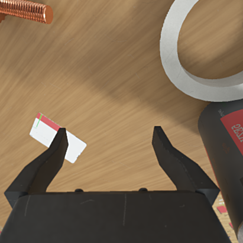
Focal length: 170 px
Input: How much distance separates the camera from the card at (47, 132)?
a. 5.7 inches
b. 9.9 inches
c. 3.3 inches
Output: b
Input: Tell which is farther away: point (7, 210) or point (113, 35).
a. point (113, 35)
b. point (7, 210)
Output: b
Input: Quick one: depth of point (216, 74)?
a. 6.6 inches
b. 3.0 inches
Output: a
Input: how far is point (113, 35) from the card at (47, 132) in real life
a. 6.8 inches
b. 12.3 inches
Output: a
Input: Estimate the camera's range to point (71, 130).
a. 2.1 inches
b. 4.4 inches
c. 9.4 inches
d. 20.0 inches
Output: c
